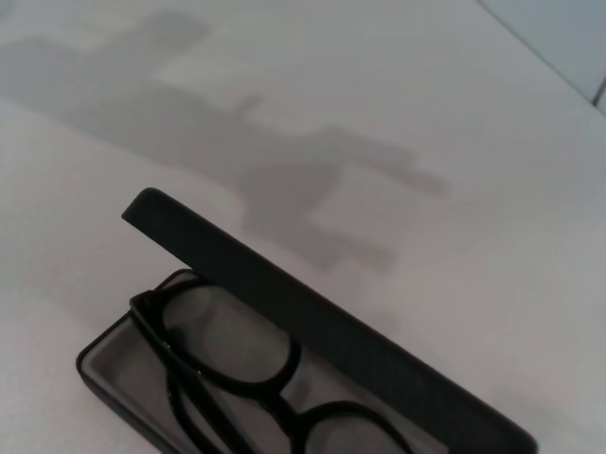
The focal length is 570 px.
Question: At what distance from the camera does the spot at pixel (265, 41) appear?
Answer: About 41.9 centimeters from the camera.

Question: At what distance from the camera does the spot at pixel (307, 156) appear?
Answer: About 35.2 centimeters from the camera.

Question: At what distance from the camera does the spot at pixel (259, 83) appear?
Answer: About 38.9 centimeters from the camera.

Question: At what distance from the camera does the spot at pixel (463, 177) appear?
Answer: About 35.6 centimeters from the camera.

